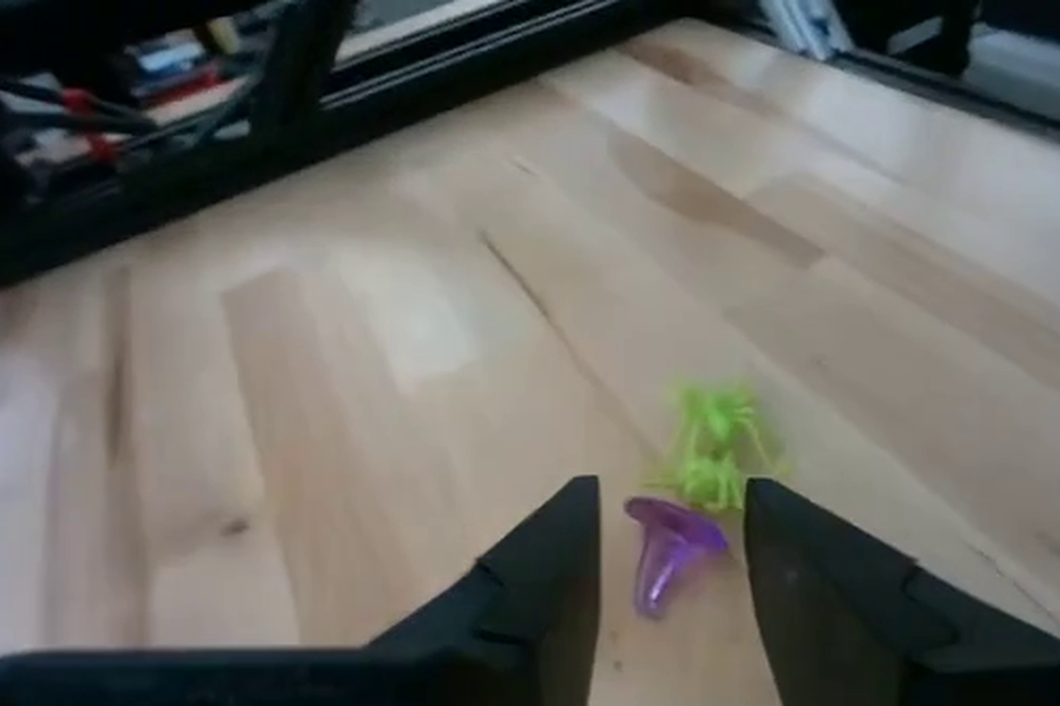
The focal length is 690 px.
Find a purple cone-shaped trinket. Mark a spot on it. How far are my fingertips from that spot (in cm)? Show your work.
Where the fingertips would meet: at (676, 508), depth ≈ 11.0 cm
Purple cone-shaped trinket: at (666, 550), depth ≈ 14.9 cm
Forward = object depth − fingertip depth = 14.9 − 11.0 = 3.9 cm
Right of the fingertips ≈ 0.2 cm
Down from the fingertips ≈ 1.6 cm
Total distance = √(forward² + right² + down²) = √(3.9² + 0.2² + 1.6²) = 4.2 cm
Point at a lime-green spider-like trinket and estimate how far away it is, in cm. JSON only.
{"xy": [717, 437], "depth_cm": 16.0}
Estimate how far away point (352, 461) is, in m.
0.19
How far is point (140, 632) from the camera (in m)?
0.16
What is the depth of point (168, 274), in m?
0.28
